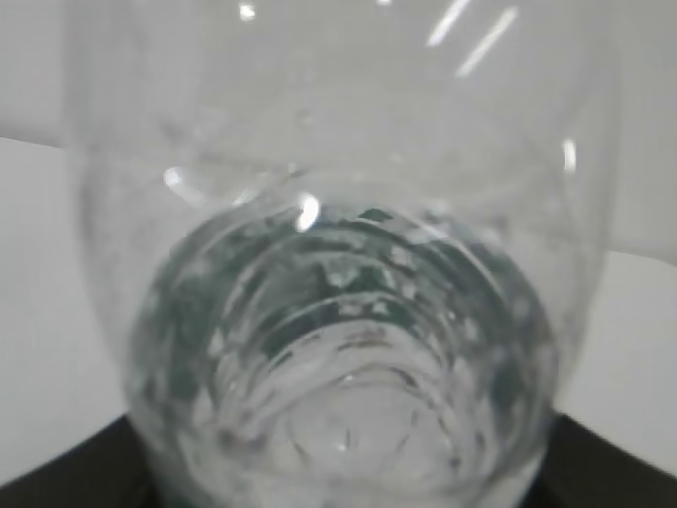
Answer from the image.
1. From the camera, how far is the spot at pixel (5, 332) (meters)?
Roughly 0.355 m.
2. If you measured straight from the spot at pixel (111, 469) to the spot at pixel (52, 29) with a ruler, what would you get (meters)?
0.542 m or so.
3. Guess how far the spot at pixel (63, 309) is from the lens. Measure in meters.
0.378 m from the camera.
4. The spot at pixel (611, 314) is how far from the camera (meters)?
Looks like 0.428 m.
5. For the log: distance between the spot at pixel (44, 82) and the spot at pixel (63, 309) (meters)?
Roughly 0.280 m in a straight line.
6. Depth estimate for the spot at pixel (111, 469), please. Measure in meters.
0.067 m from the camera.
